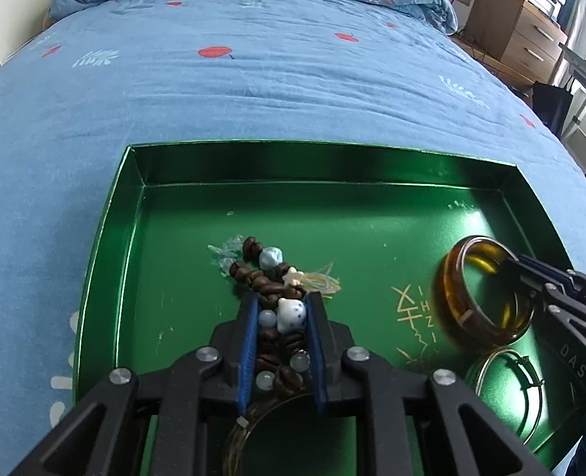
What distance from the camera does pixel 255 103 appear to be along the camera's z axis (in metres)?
0.227

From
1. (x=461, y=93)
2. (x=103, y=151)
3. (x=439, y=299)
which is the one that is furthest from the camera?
(x=461, y=93)

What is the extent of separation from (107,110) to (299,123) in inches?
6.96

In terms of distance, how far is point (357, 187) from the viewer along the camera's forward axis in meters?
0.182

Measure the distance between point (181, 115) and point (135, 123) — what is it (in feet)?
0.128

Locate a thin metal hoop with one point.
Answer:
(505,390)

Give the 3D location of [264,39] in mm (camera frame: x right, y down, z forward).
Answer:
(-39, -281, 335)

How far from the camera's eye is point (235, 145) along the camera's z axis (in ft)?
0.492

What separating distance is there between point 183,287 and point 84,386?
0.228 ft

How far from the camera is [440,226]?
178mm

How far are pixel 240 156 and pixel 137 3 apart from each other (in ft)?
2.546

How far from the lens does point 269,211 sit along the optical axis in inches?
6.43

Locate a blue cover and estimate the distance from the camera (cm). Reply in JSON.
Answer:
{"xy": [240, 96], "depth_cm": 23.2}

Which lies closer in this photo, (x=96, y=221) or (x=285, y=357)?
(x=285, y=357)

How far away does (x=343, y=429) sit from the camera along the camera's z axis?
104 mm

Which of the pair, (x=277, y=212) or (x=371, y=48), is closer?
(x=277, y=212)

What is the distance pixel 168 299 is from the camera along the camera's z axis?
0.417ft

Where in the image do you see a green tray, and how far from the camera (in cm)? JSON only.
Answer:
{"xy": [112, 284], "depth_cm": 11.2}

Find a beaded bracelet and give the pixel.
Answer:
(271, 284)

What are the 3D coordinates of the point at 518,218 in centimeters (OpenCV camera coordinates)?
(19.6, -1.4, 19.2)

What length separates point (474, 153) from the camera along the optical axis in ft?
0.825
